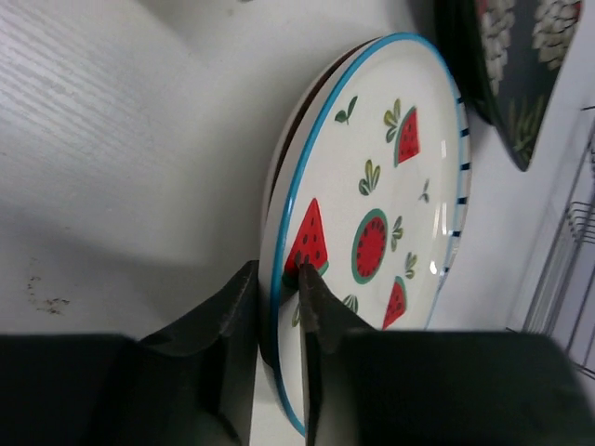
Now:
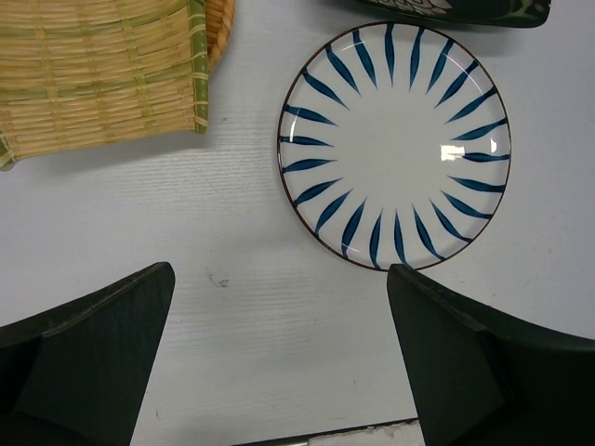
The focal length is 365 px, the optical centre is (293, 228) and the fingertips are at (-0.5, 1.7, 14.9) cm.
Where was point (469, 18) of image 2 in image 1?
[498, 119]
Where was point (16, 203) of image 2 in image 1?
out of view
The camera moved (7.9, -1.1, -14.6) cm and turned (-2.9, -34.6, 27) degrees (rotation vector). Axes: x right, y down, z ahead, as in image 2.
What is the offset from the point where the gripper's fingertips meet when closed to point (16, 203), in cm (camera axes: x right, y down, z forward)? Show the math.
Match in image 1: out of view, so can't triangulate
Depth by eye ≈ 26.1 cm
Right of the camera ≈ -20.2 cm
Down from the camera ≈ -1.8 cm
From the fingertips = (right, down, depth) - fingertips = (-20.2, -1.8, 26.1) - (-0.5, 1.7, 14.9) = (-19.7, -3.5, 11.2) cm
Between the fingers? no
